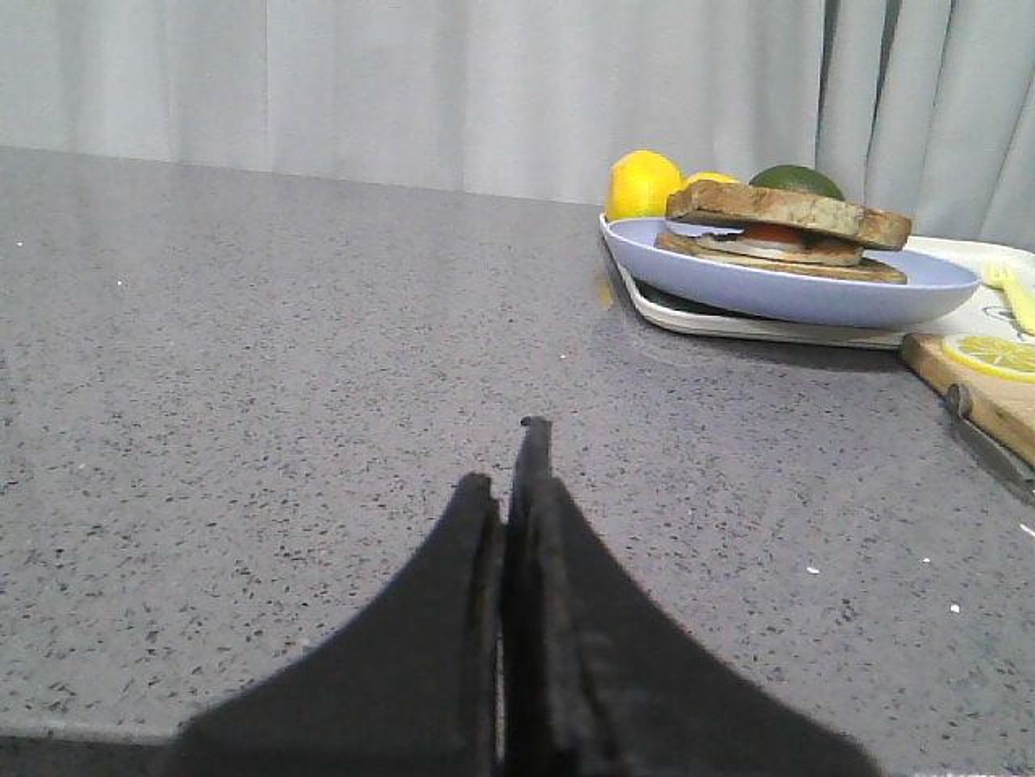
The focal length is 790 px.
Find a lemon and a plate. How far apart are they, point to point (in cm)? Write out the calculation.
Lemon: at (1000, 356), depth ≈ 41.8 cm
Plate: at (917, 306), depth ≈ 42.0 cm
Offset in the image plane ≈ 5.0 cm
Depth offset = 42.0 - 41.8 = 0.2 cm
Distance = sqrt(offset in the image plane^2 + depth offset^2) = sqrt(5.0^2 + 0.2^2) = 5.0 cm
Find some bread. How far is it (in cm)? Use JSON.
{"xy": [717, 203], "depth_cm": 46.8}
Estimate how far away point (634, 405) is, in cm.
37.1
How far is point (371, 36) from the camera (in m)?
0.718
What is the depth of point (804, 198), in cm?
46.6
